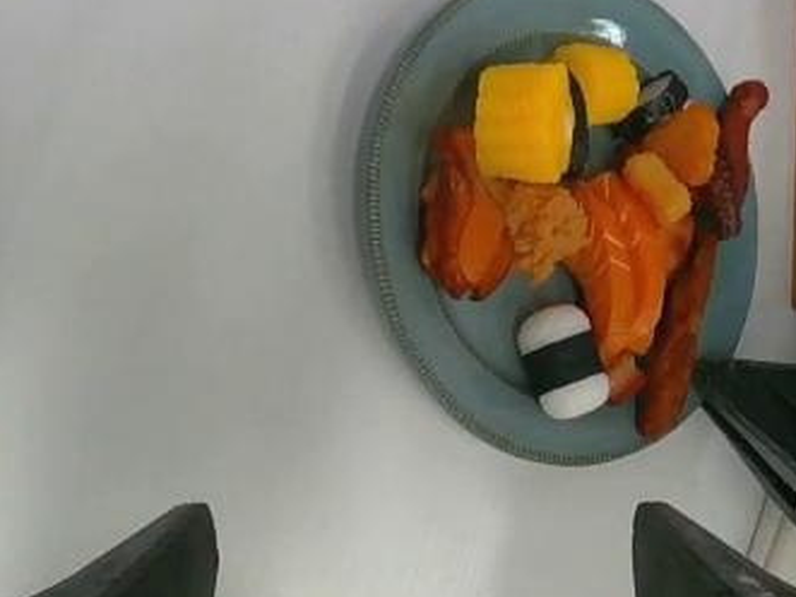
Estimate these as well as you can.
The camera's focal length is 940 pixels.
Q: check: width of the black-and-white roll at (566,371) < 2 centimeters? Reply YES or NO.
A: NO
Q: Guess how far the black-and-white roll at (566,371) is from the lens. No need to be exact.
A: 40 centimeters
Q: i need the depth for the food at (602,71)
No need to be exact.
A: 40 centimeters
